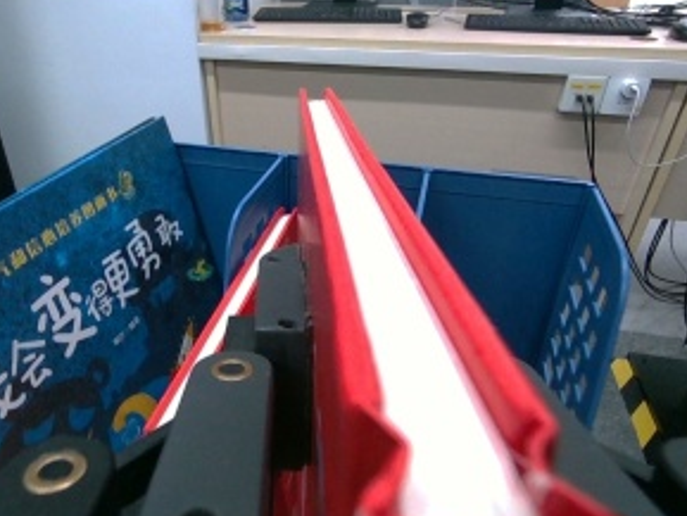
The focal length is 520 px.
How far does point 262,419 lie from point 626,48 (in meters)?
1.444

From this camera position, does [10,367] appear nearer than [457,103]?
Yes

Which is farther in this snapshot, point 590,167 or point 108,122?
point 108,122

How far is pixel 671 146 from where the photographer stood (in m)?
1.328

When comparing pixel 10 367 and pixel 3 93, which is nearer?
pixel 10 367

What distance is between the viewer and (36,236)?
21.3cm

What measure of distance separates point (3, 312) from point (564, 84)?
4.372 feet

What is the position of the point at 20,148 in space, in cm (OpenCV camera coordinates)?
(-109.1, -37.0, 162.1)

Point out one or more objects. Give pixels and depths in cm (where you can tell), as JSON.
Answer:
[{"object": "blue file rack", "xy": [545, 243], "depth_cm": 29.6}, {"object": "red book", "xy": [402, 326]}, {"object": "dark blue book", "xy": [8, 362], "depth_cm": 19.9}, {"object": "desk", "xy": [448, 77], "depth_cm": 130.5}]

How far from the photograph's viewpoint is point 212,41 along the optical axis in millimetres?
1340

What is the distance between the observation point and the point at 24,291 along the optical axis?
207 mm

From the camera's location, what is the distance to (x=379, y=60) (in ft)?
4.260

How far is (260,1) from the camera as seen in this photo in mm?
1556

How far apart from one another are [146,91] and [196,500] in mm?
1583

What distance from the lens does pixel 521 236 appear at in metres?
0.297

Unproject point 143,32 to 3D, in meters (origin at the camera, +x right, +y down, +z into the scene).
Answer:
(-0.546, -0.619, 1.349)

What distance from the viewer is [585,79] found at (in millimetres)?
1256

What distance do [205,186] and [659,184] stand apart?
4.513 feet
